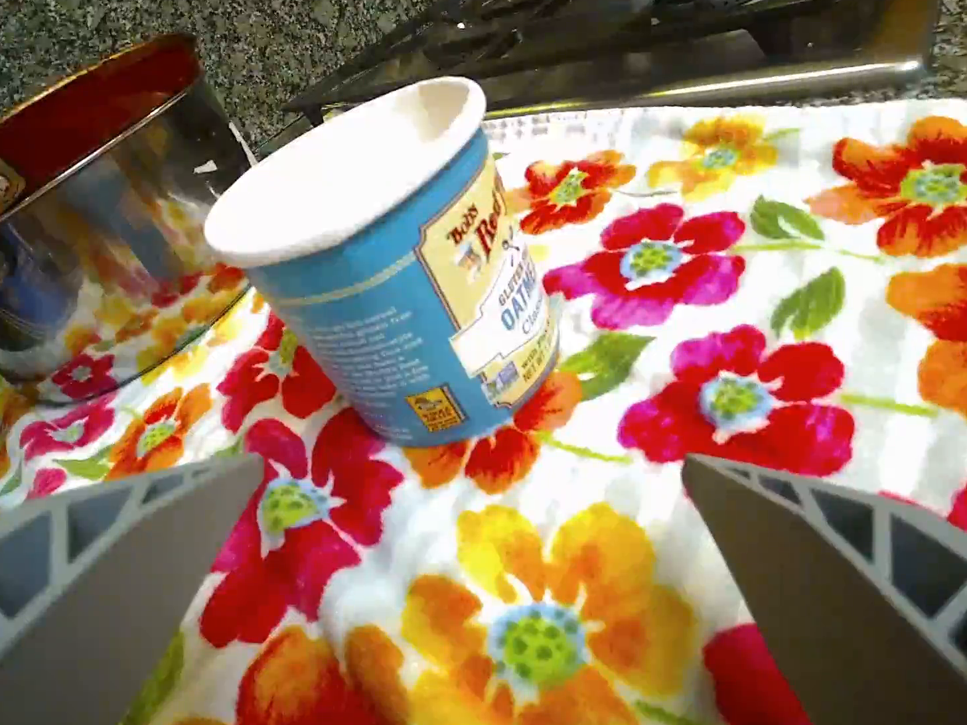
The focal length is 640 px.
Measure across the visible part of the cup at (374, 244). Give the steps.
Real size ≈ 11.4 cm
Edge pixels: (326, 120), (452, 442)
Apparent size = √((452 − 326)² + (442 − 120)²) = 346 px
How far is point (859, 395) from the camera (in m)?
0.144
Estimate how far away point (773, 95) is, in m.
0.281
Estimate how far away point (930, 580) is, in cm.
6.6
